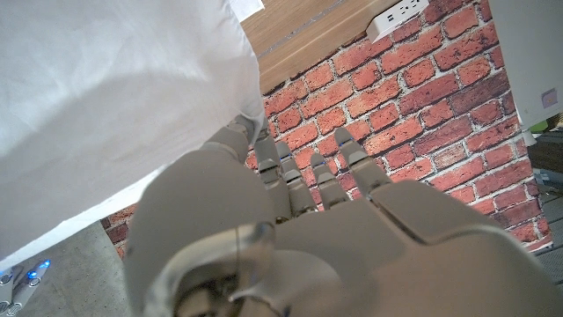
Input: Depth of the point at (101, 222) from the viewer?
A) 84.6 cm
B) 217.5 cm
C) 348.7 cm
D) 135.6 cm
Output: A
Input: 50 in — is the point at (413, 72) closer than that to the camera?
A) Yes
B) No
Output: A
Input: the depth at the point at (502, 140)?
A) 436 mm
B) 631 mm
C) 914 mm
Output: B
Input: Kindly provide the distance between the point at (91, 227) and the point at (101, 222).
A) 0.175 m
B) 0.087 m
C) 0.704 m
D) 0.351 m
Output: B
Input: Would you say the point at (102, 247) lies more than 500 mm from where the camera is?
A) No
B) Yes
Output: B
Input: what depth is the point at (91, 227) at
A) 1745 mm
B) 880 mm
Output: B
